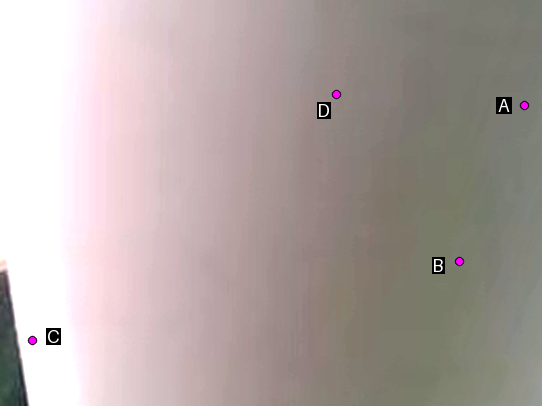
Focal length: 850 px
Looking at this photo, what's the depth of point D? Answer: Roughly 1.8 in
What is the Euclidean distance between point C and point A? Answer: Roughly 1.4 in
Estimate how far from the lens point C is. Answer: Roughly 2.2 in
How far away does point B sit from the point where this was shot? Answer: Roughly 2.1 in
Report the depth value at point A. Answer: Roughly 1.9 in
